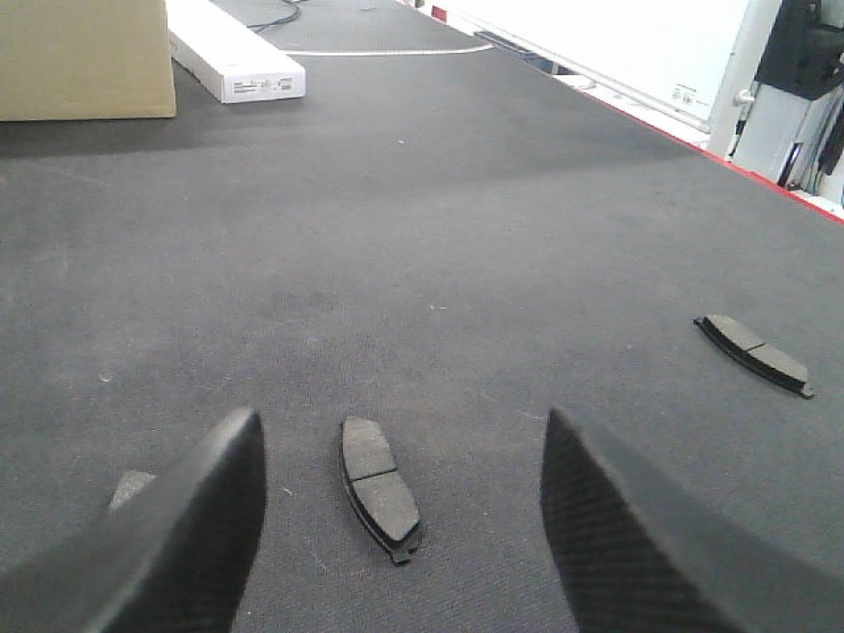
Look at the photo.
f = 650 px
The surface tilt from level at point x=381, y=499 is 2 degrees.
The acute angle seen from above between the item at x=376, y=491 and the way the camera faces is 28 degrees.
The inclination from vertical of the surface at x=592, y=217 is 90 degrees.
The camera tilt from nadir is 55 degrees.
